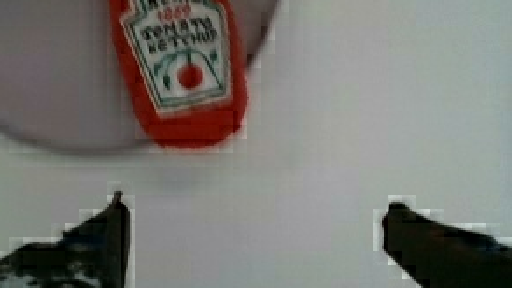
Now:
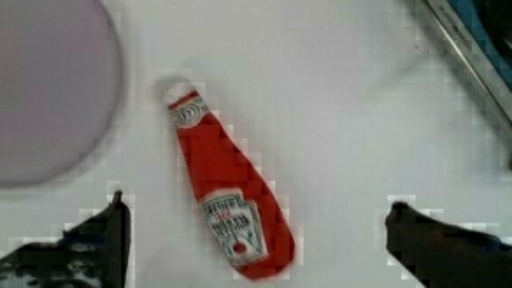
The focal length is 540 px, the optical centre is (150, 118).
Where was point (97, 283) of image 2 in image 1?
on the gripper
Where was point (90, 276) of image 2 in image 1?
on the gripper
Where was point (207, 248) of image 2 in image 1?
out of view
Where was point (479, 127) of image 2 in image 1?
out of view
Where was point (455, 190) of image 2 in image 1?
out of view
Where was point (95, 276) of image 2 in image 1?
on the gripper
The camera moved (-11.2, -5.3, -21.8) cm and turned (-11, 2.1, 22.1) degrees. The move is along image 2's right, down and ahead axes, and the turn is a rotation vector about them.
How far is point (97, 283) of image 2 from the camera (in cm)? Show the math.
In image 1: it moves with the camera, so can't triangulate
Estimated depth ≈ 10.6 cm
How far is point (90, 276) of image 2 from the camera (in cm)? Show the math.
In image 1: it moves with the camera, so can't triangulate
Estimated depth ≈ 10.8 cm
